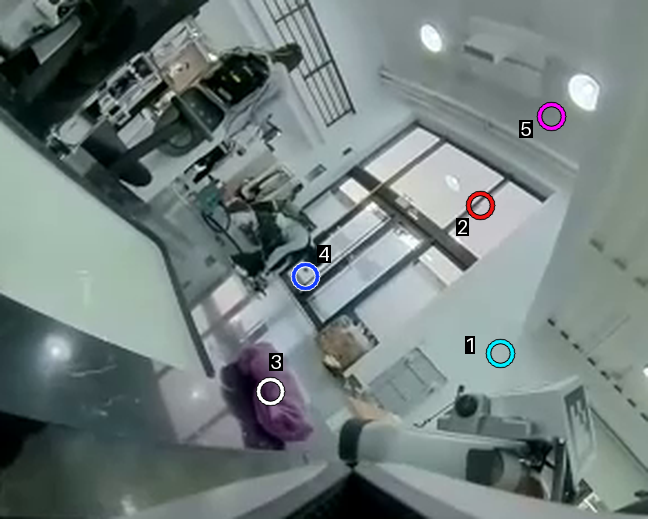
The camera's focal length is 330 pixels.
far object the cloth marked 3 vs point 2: point 2
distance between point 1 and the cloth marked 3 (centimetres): 414
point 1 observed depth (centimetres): 373
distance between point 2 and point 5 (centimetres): 182
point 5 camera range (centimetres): 439
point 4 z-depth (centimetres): 594
